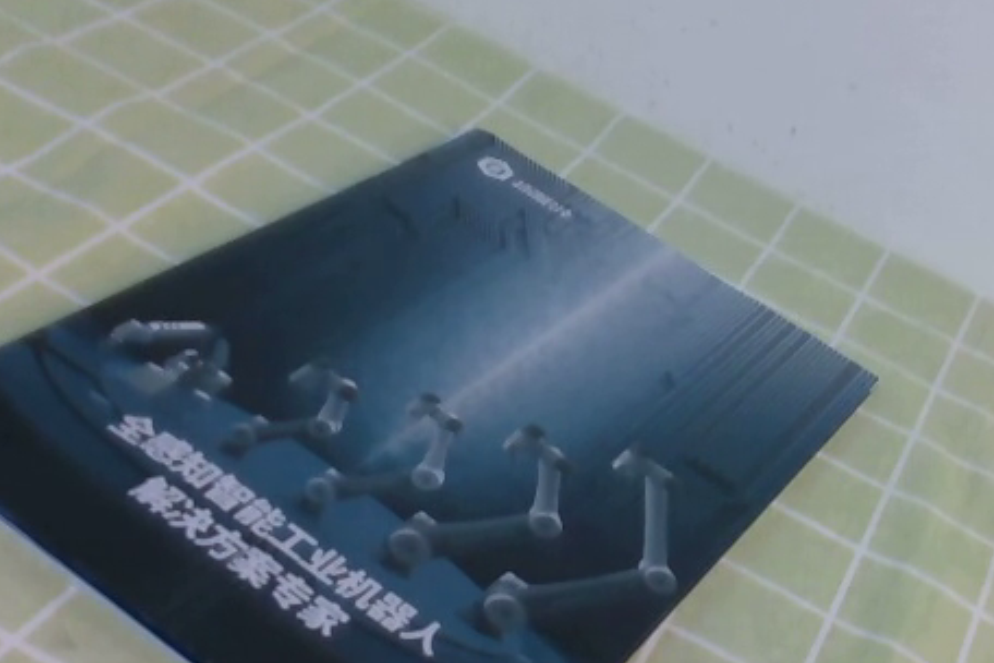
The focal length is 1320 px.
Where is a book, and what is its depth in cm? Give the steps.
Location: (406, 452)
Edges: (195, 259), (661, 619)
Apparent size = sqrt((661 - 195)^2 + (619 - 259)^2) = 589 px
Real size ≈ 20.9 cm
Depth = focal length * real size / apparent size = 1320 * 20.9 / 589 = 46.8 cm
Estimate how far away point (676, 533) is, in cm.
45.5
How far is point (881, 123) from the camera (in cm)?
61.3
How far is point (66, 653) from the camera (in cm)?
35.0
